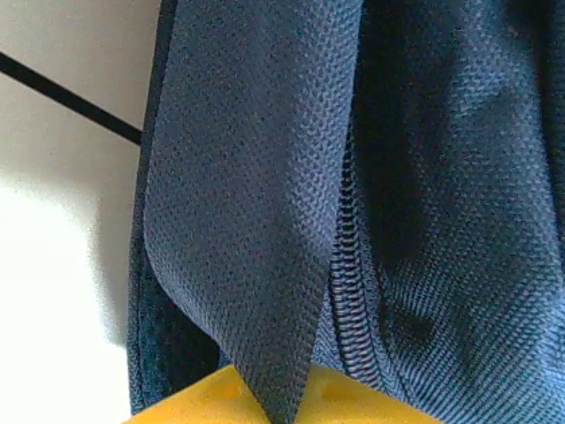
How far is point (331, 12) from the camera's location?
0.214ft

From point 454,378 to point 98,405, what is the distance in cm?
10.0

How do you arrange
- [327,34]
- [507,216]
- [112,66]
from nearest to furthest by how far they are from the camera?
[327,34] → [507,216] → [112,66]

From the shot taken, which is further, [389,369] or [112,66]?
[112,66]

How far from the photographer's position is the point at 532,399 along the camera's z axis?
9.6 centimetres

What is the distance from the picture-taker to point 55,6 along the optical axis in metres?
0.121

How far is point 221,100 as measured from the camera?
0.238 ft

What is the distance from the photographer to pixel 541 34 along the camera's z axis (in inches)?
3.74

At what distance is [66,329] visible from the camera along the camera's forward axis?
0.138m

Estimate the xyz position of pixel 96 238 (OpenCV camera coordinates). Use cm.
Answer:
(-5.0, 0.7, 14.1)

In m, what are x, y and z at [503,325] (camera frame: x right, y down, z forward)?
(0.038, 0.020, 0.094)

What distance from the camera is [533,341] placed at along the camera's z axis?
9.2 cm

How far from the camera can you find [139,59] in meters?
0.141

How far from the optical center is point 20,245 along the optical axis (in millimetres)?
125

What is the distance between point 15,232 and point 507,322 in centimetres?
10.8

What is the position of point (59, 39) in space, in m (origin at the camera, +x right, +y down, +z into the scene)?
(-0.053, -0.041, 0.123)

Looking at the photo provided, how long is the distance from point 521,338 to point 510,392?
1.1cm

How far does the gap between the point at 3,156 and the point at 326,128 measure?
85 millimetres

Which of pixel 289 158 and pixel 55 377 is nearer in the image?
pixel 289 158

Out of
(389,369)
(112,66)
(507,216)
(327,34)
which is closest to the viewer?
(327,34)

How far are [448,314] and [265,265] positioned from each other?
0.046 metres

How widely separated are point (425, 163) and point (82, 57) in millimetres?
86

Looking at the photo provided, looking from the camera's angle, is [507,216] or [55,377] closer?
[507,216]
